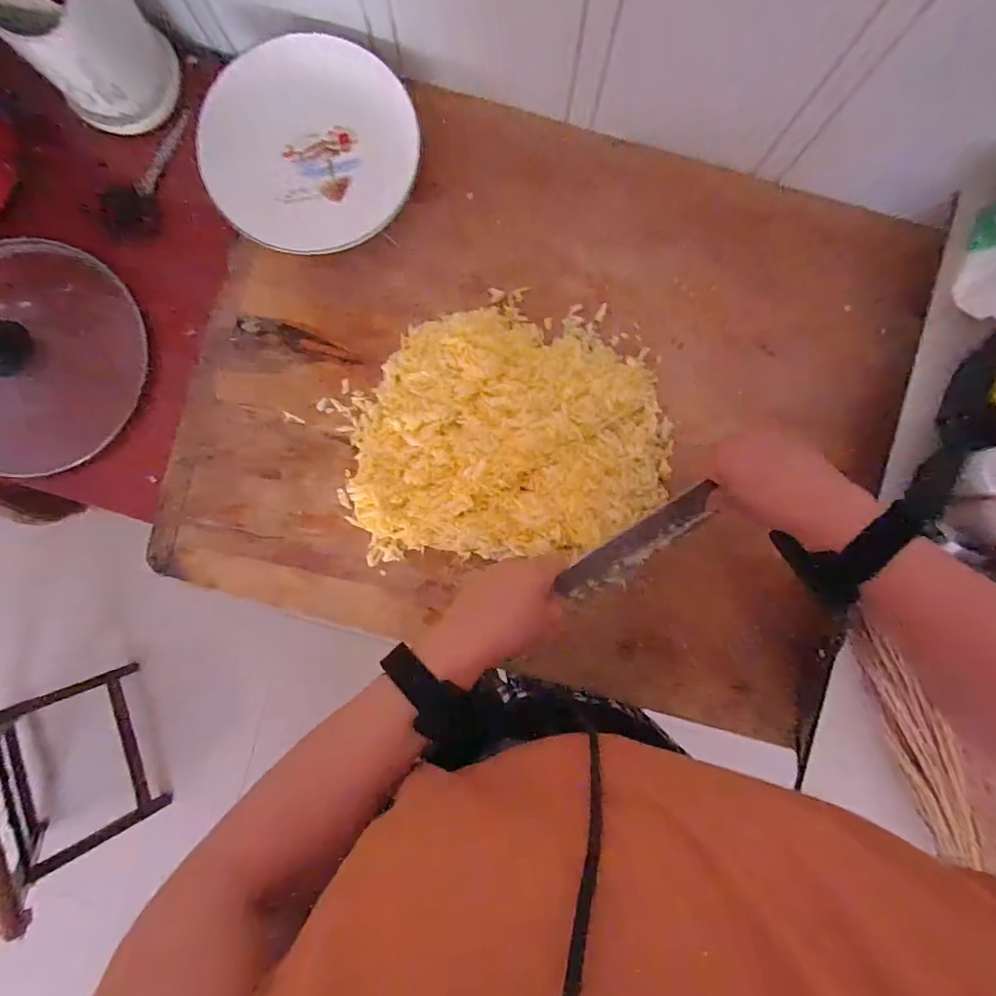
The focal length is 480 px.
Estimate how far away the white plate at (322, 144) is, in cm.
46.5
